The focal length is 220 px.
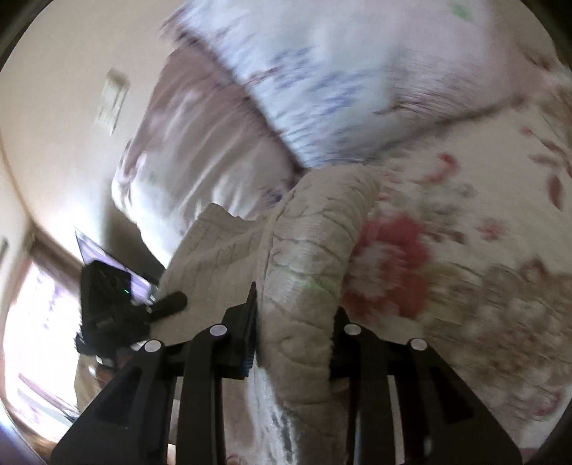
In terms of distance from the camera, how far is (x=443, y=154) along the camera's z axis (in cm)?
18.7

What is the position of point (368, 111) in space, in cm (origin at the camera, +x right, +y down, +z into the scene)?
(9.6, -14.3, 21.5)

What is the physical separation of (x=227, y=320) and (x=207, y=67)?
332 mm

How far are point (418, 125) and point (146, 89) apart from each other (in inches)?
19.59

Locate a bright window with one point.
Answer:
(39, 322)

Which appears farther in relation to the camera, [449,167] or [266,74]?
[266,74]

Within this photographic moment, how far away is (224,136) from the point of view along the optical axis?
0.30 metres

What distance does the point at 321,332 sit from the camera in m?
0.08

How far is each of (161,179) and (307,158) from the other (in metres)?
0.24

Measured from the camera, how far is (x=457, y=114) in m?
0.18

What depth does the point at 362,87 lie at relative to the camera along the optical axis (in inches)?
7.65

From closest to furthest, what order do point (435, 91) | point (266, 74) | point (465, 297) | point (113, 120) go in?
point (465, 297), point (435, 91), point (266, 74), point (113, 120)

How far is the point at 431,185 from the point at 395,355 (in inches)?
7.27

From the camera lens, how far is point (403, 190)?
0.21 meters

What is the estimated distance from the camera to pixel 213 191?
13.75 inches

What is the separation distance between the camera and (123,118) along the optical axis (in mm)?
379

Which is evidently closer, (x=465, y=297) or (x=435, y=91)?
(x=465, y=297)

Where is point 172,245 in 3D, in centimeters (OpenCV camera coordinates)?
(-24.9, 2.4, 44.2)
